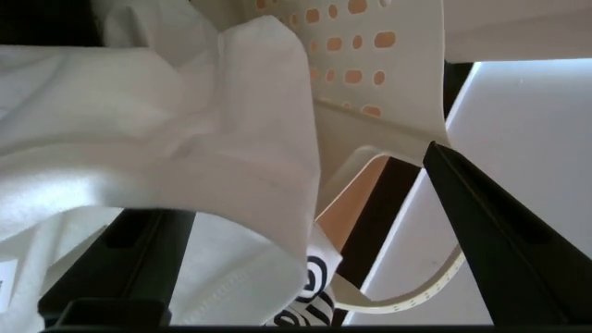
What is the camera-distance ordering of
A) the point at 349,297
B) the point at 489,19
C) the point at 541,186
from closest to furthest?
1. the point at 349,297
2. the point at 541,186
3. the point at 489,19

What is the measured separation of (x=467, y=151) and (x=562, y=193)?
172 mm

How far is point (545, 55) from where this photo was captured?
1.873 ft

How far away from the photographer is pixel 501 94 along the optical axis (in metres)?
0.607

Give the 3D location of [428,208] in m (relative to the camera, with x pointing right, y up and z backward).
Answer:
(0.278, -0.087, -0.624)

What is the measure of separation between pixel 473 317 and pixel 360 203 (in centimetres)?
32.1

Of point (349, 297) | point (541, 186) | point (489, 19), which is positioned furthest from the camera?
point (489, 19)

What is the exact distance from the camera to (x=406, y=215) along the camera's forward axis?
25.66 inches

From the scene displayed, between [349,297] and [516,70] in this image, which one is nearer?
[349,297]

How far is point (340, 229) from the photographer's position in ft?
2.364

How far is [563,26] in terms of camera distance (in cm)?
51.4

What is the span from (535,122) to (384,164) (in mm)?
300

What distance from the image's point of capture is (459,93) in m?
0.677

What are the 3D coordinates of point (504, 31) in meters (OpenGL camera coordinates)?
(0.412, 0.265, -0.586)

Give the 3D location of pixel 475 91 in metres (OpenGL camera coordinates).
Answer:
(0.394, 0.165, -0.652)

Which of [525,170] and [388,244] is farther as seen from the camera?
[388,244]

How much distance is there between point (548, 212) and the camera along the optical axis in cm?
47.6

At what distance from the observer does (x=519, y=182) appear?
52.2 centimetres

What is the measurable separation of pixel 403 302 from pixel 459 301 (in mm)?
424

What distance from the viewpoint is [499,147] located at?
0.569 metres

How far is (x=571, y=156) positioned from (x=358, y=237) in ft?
1.373

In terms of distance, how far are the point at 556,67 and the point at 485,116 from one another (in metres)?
0.137

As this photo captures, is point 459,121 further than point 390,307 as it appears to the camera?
Yes
